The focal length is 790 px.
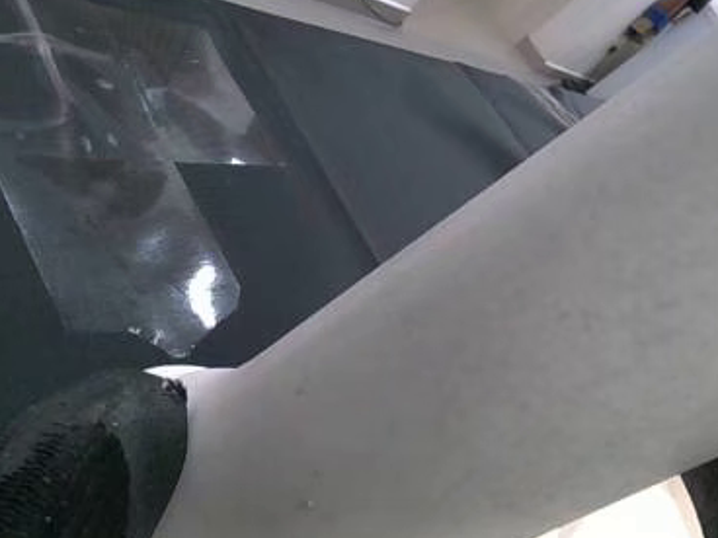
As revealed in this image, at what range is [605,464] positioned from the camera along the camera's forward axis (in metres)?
0.069

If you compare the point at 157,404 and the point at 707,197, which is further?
the point at 157,404

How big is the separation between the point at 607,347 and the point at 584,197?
0.013 m

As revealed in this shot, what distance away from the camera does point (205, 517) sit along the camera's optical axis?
0.088 meters

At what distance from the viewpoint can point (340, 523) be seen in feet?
0.264

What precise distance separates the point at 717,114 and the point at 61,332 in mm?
133

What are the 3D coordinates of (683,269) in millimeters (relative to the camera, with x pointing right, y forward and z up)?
(25, 61, 0)

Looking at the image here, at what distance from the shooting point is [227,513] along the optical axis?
87 millimetres

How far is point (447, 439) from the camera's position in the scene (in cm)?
7.2

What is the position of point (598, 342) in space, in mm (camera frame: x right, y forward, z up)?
(20, 64, -6)

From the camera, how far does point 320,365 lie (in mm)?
81

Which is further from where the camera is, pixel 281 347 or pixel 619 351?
pixel 281 347

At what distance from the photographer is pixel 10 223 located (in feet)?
0.545

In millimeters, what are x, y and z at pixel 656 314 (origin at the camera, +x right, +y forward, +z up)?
(24, 62, -4)

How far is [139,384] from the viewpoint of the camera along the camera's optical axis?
0.090 meters

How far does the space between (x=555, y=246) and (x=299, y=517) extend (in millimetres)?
40

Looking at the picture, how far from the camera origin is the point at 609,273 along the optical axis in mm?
64

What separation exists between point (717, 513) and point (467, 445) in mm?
30

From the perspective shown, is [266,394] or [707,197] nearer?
[707,197]

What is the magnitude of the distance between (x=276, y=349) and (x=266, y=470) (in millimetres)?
14
